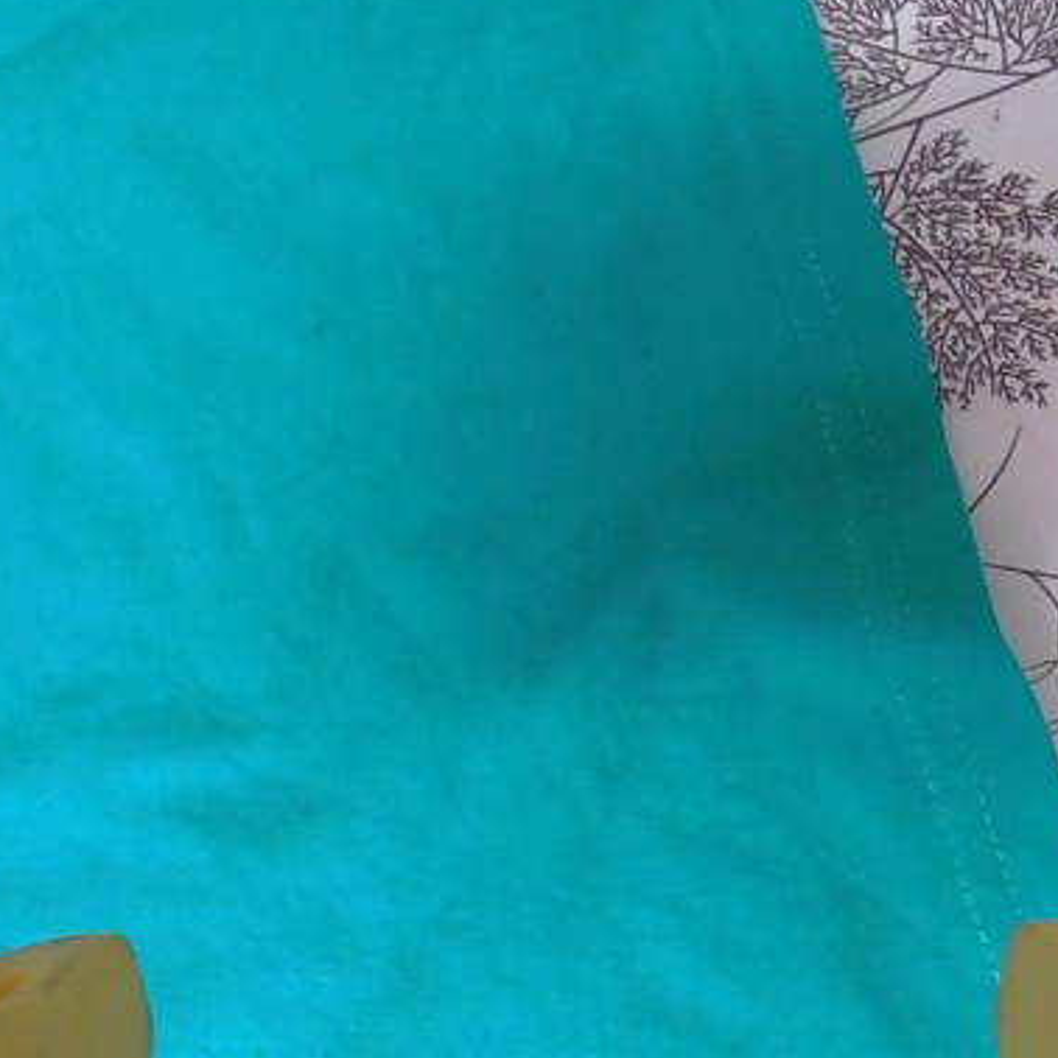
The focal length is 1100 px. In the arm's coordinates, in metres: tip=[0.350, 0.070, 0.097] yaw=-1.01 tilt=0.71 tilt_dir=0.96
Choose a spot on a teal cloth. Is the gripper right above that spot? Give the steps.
Teal cloth: at (312, 508)
Going straight down, the gripper lands at: (736, 893)
Gap right in the picture ≈ -0.074 m
Gap up in the picture ≈ 0.069 m
Picture right, in the arm's axes = (cos(yaw), sin(yaw)) = (cos(-1.01), sin(-1.01)) = (0.532, -0.847)
Picture up, in the arm's axes = (-sin(yaw), cos(yaw)) = (0.847, 0.532)
Move = gap right * picture right + gap up * picture up = -0.074 * (0.532, -0.847) + 0.069 * (0.847, 0.532) = (0.019, 0.099) m
Target = tip + move = (0.350, 0.070) + (0.019, 0.099) = (0.369, 0.169) m
Length of the move = sqrt(0.019^2 + 0.099^2) = 0.101 m
Lined up (within 0.02 m)? 0.101 >= 0.02, so no
